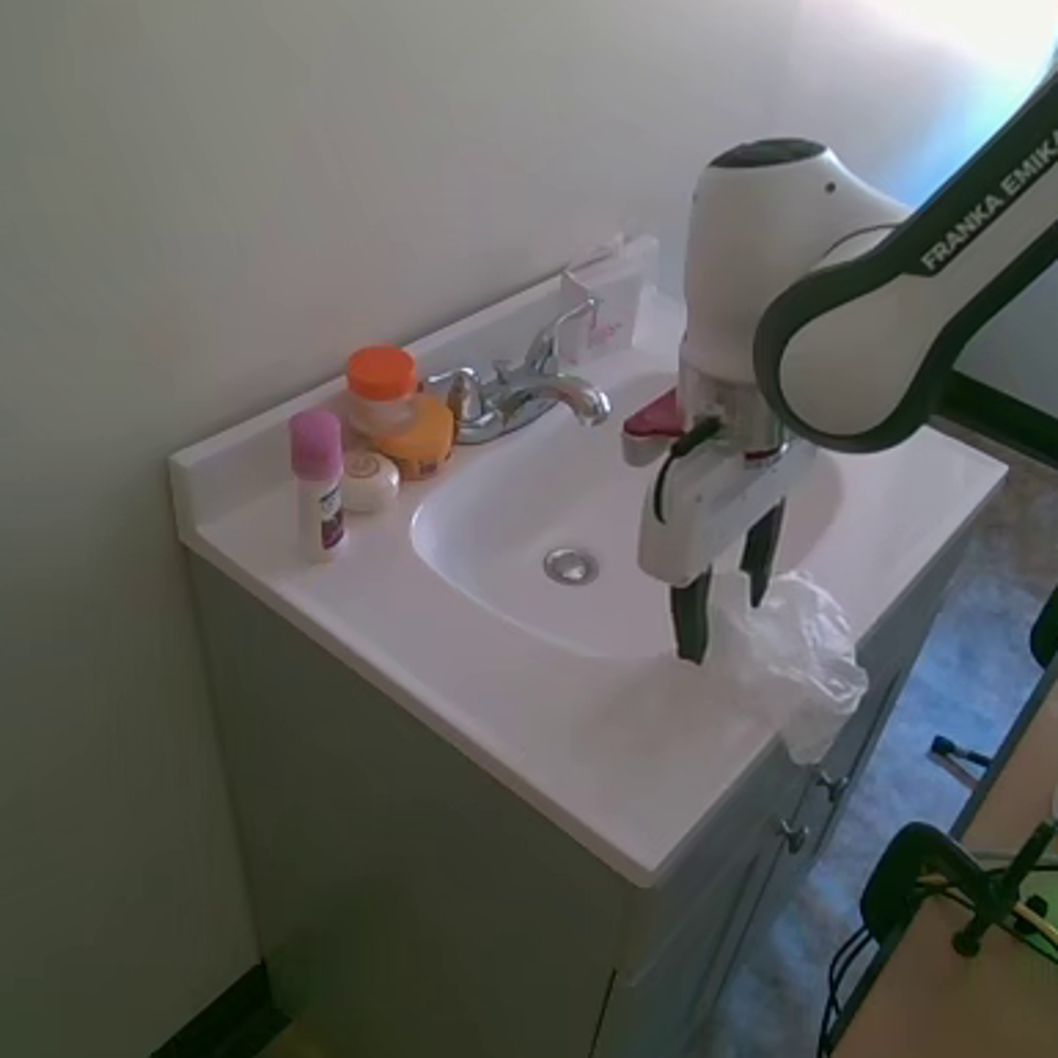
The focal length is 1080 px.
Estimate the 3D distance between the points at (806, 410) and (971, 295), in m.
0.098
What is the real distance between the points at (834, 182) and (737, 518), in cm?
22.5
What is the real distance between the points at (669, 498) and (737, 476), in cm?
7.0
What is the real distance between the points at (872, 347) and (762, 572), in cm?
31.9
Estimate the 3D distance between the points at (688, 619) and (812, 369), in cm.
26.4
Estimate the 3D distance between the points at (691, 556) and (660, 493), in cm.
5.2
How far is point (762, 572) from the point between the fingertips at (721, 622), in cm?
5.0
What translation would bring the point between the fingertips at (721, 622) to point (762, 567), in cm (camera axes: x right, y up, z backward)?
3.2, 4.2, -0.5
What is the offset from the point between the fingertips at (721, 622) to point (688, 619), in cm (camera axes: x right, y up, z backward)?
-2.9, 0.5, 5.6
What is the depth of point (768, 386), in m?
0.588
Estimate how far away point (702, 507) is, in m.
0.682
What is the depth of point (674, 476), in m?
0.668
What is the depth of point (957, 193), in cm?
50.4
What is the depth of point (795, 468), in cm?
79.6
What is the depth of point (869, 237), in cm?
60.6
